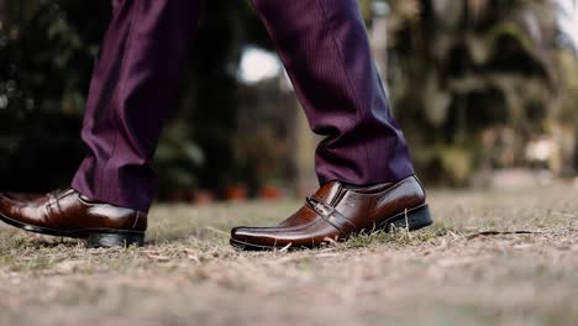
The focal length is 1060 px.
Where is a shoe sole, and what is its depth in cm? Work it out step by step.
Position in the image: (385, 226)
Edge pixels: (235, 246), (430, 216)
Span in the image = √((430 - 235)² + (246 - 216)²) = 197 px
Actual span ≈ 28.9 cm
Distance = focal length · actual span / span in the image = 1060 · 28.9 / 197 = 155.5 cm
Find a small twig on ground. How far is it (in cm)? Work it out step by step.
Position in the image: (502, 234)
Edge pixels: (466, 237), (542, 232)
Span in the image = √((542 - 466)² + (237 - 232)²) = 76 px
Actual span ≈ 10.8 cm
Distance = focal length · actual span / span in the image = 1060 · 10.8 / 76 = 150.6 cm
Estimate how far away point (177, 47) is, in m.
1.620
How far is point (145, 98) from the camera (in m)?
1.596
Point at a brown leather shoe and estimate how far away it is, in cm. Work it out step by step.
Position in the image: (342, 216)
Edge pixels: (231, 241), (424, 196)
Span in the image = √((424 - 231)² + (241 - 196)²) = 198 px
Actual span ≈ 28.1 cm
Distance = focal length · actual span / span in the image = 1060 · 28.1 / 198 = 150.4 cm
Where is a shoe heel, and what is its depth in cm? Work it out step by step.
Position in the image: (115, 240)
Edge pixels: (87, 240), (143, 240)
Span in the image = 143 - 87 = 56 px
Actual span ≈ 8.4 cm
Distance = focal length · actual span / span in the image = 1060 · 8.4 / 56 = 159.0 cm
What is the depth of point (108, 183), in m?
1.574
